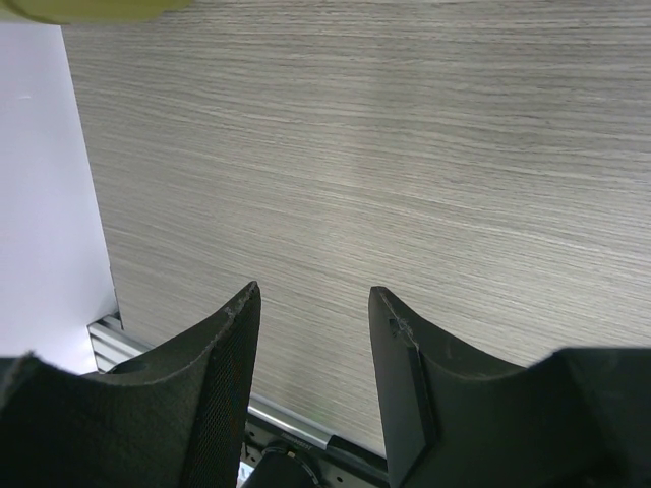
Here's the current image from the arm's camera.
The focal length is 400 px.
Q: Camera distance of the spot at pixel 233,149? No need to be exact.
A: 30 cm
Q: Could you estimate how far the spot at pixel 510,164 is from the camera? No need to be exact.
A: 21 cm
Q: When you look at this photo, can you tell me which of the two, the spot at pixel 388,53 or the spot at pixel 274,95, is positioned farther away from the camera that took it?
A: The spot at pixel 274,95
Q: How much distance lies between the spot at pixel 388,53 and the spot at pixel 174,50, point to point? No need to be exact.
A: 16 cm
Q: need distance the spot at pixel 274,95 to the spot at pixel 560,191
No need to be exact.
A: 18 cm
Q: Tell me which of the spot at pixel 500,289 and the spot at pixel 560,191 sits nearer to the lens.
A: The spot at pixel 560,191
